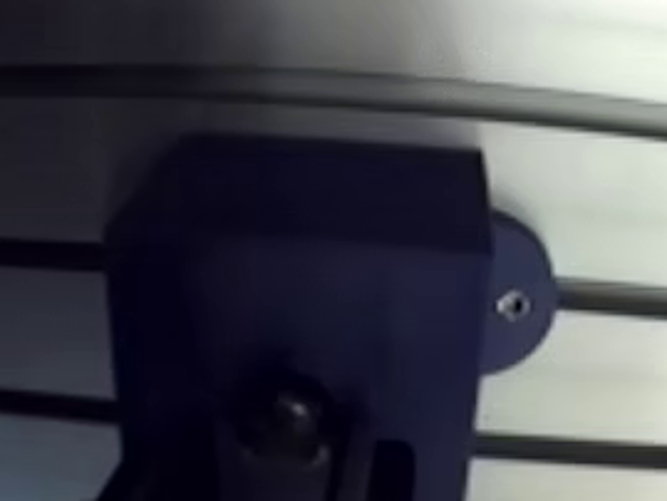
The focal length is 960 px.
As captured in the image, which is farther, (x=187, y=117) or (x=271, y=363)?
(x=187, y=117)

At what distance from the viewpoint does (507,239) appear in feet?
0.771

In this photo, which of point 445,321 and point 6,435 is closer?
point 445,321

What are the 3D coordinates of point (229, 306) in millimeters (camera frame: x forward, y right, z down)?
(179, -20, 10)

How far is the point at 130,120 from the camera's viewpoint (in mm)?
244

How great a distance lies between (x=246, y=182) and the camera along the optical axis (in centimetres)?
20.5

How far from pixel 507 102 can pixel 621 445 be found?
0.361 ft

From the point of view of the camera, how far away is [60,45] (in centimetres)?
23.7

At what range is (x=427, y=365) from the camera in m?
0.178

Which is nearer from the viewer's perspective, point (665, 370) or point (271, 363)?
point (271, 363)

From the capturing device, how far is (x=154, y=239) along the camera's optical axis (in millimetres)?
178

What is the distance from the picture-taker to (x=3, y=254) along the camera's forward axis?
10.54 inches

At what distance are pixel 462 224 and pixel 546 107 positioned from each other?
63 mm

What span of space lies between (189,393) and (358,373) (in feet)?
0.112

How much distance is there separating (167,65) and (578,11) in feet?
0.337

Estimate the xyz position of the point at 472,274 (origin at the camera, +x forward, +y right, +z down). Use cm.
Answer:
(17.3, 2.5, 0.4)

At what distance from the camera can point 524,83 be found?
0.228 m
